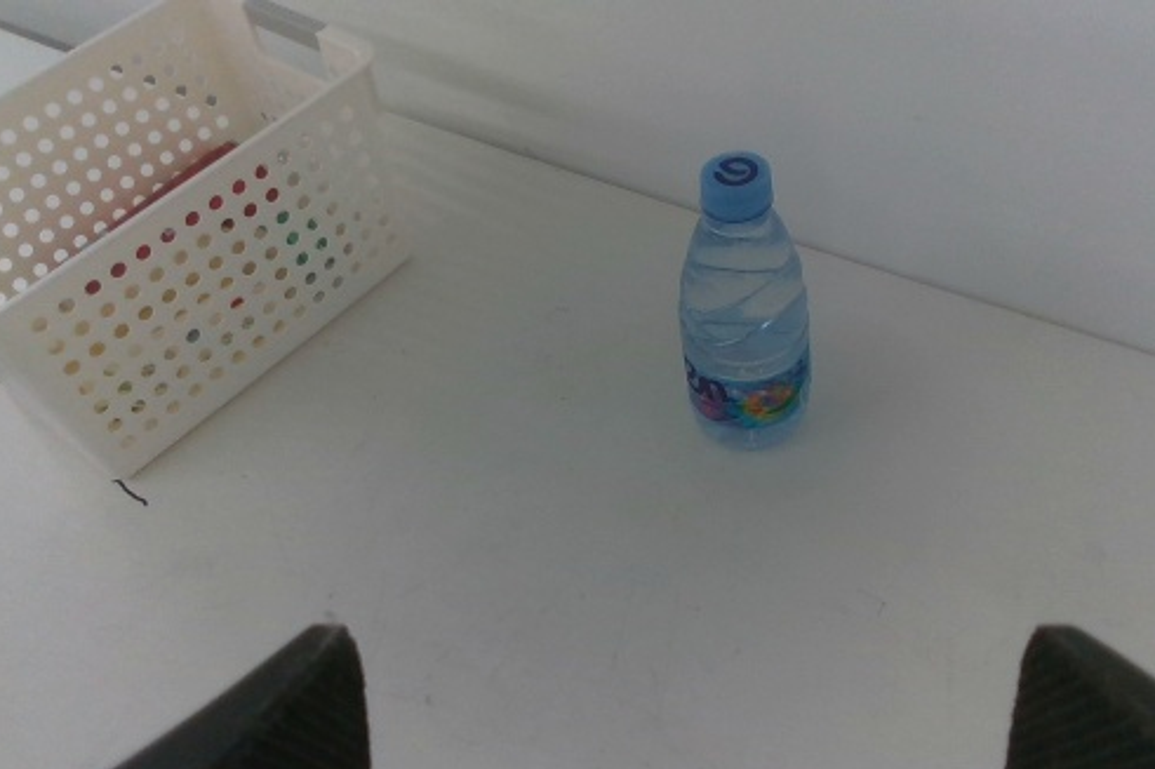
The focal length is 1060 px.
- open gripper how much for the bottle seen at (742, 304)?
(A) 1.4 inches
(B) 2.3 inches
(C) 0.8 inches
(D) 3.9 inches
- (B)
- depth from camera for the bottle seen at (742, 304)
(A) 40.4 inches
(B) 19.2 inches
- (B)
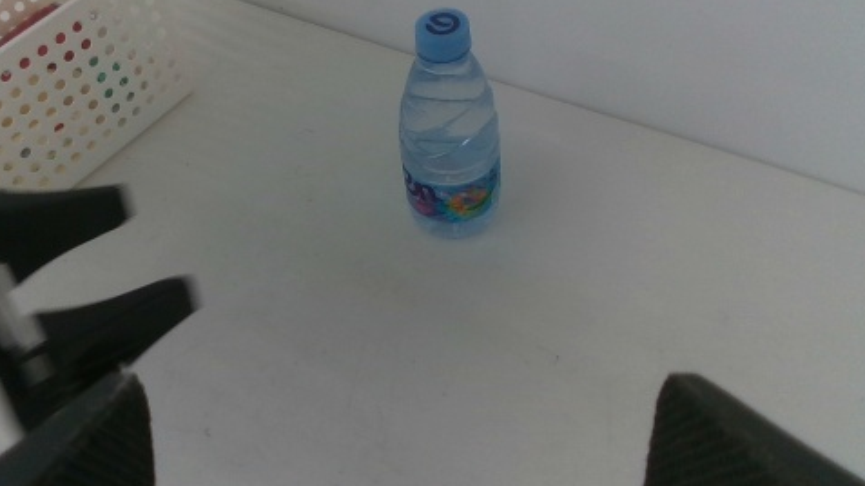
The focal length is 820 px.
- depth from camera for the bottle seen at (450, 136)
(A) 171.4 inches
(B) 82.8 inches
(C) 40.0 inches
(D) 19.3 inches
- (D)
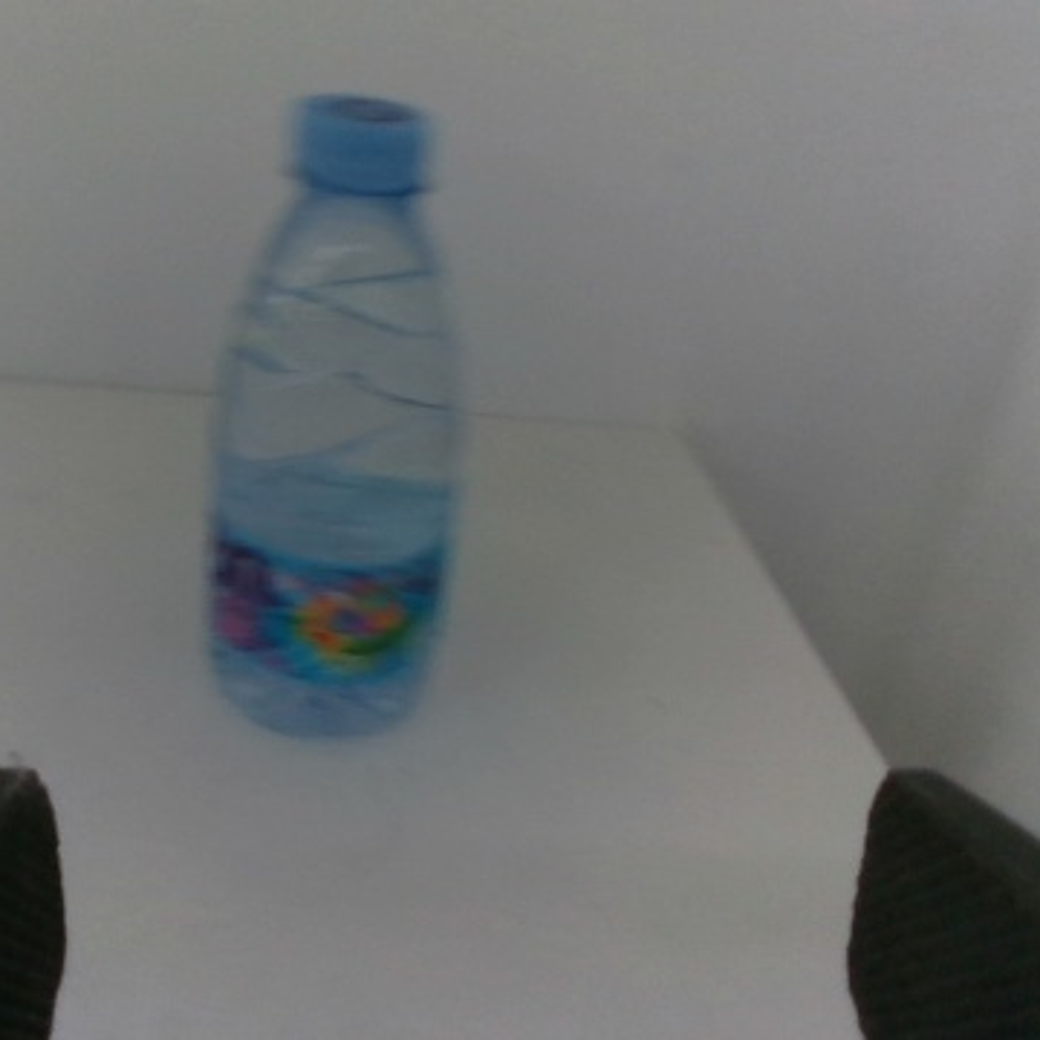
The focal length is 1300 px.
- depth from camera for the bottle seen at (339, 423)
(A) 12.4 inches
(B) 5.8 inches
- (A)
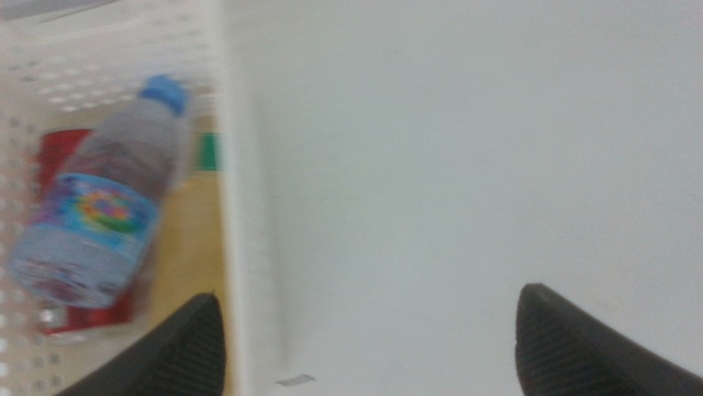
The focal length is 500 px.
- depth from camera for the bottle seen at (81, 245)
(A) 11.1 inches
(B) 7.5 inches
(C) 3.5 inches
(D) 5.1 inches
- (A)
